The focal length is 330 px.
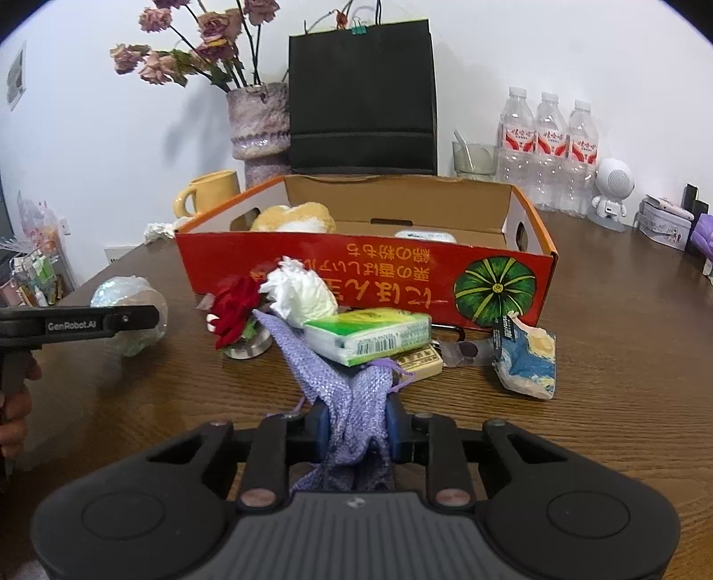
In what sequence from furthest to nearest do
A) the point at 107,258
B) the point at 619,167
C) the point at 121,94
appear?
the point at 107,258
the point at 121,94
the point at 619,167

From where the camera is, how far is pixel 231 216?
356 mm

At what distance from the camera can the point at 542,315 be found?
0.258m

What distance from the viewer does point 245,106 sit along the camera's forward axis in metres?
0.493

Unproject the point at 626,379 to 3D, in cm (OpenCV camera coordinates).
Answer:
(20.2, 4.4, 18.7)

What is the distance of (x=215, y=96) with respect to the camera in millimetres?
610

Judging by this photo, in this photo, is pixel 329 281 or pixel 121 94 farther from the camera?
pixel 121 94

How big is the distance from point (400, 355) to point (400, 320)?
0.024m

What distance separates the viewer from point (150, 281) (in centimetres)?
36.2

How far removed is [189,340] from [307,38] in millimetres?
528

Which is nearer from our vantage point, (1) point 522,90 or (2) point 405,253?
(2) point 405,253

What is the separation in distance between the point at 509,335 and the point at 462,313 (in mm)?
50

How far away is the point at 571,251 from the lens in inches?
14.62

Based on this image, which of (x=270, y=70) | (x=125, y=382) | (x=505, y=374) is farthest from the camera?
(x=270, y=70)

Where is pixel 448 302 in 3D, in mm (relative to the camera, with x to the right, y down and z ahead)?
(66, -13, 237)

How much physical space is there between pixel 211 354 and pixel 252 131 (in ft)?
1.559

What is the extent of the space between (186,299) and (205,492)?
0.306 meters

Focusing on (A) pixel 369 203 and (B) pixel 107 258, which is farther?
(B) pixel 107 258

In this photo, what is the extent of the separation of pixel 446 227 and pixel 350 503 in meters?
0.420

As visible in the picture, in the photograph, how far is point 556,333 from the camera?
23.8cm

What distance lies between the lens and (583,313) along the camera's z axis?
257 mm

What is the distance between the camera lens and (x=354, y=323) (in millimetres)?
196

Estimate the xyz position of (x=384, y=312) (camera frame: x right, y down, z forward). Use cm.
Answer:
(1.7, -0.5, 21.3)
